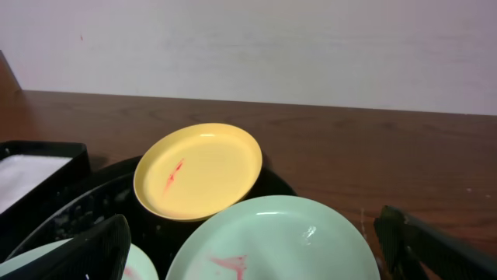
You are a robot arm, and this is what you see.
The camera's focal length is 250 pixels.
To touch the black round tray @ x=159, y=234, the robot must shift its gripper 0.103 m to the left, 0.153 m down and 0.149 m forward.
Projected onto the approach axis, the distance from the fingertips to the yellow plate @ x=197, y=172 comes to 0.244 m.
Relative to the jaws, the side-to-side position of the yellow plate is 0.073 m to the left.
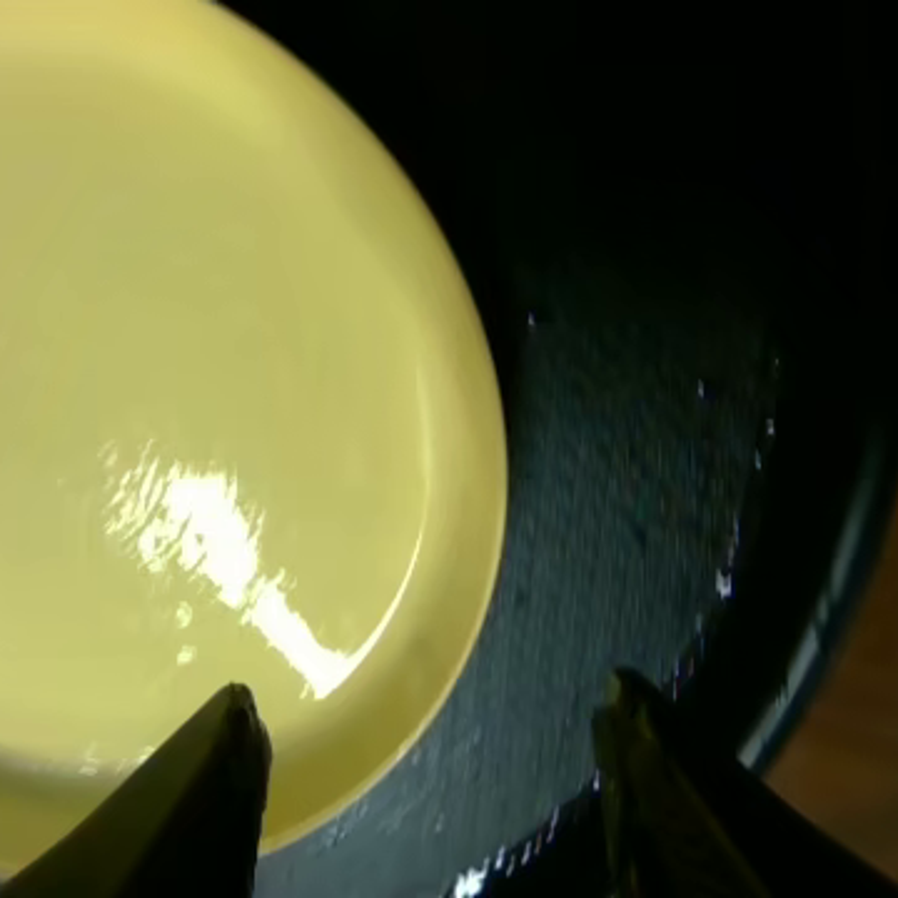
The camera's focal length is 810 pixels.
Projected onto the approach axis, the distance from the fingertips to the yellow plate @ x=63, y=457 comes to 0.078 m.
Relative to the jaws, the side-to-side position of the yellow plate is 0.072 m to the left.
